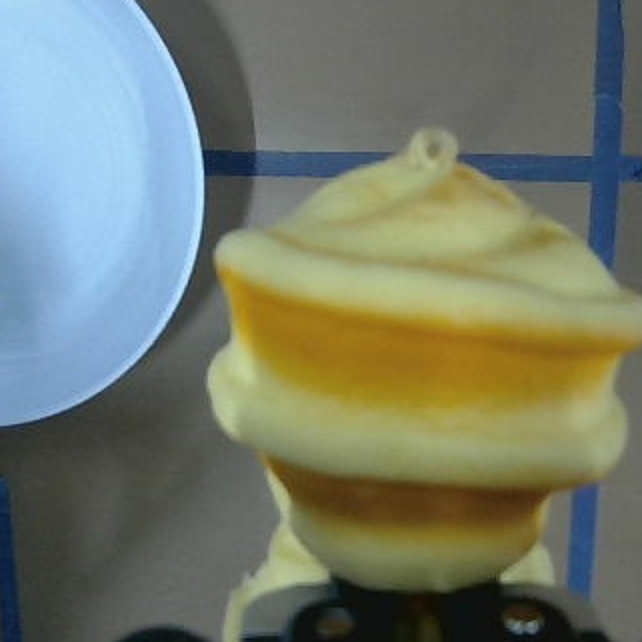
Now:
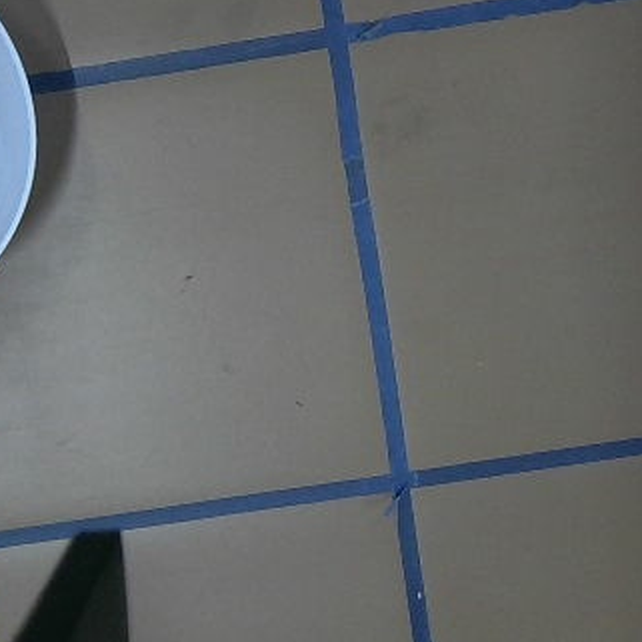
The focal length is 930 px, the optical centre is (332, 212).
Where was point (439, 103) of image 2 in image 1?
out of view
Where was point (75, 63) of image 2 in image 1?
[261, 145]
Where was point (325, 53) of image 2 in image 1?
[585, 187]
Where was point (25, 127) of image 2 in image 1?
[188, 215]
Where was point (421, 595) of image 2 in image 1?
out of view
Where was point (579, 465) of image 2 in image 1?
out of view
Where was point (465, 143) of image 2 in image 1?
out of view
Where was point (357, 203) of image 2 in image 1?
hidden
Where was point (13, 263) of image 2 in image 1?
[137, 370]
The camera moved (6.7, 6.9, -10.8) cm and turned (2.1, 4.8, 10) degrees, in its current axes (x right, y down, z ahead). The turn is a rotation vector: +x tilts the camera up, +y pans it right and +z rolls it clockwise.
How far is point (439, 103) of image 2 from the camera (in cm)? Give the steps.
In image 1: out of view, so can't triangulate
Estimated depth ~ 46.7 cm
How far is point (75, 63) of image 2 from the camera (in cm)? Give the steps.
In image 1: (261, 145)
Lens distortion: small
Corrected for the turn = (261, 145) rotated by (-2.1, -4.8, -10) degrees = (175, 199)
Parallax in y = 199 - 63 = 136 px
Pixels from centre = 199 - 212 = -13 px
Depth = (focal length * move down - pixels from centre * move ahead) / parallax = (930 * 6.9 - (-13) * (-10.8)) / 136 = (6417 - 140.4) / 136 = 6276.6 / 136 = 46.2 cm
